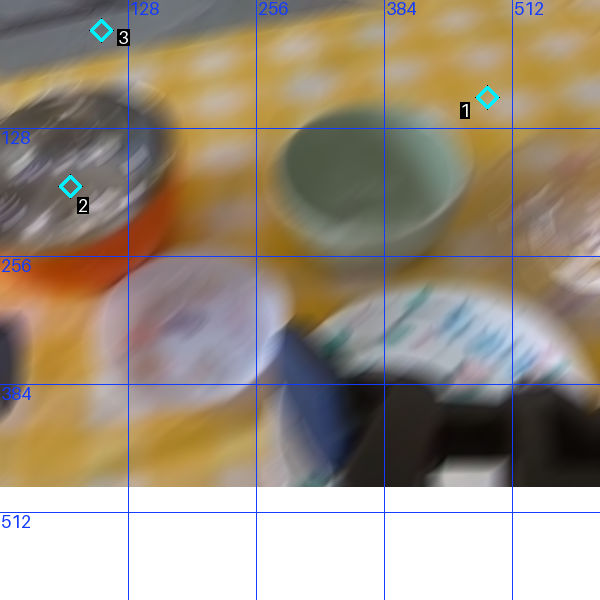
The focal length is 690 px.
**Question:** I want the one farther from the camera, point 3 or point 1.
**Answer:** Point 3

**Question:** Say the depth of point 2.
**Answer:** Approximately 36.7 centimetres

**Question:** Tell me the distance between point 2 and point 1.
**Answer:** Approximately 27.2 centimetres

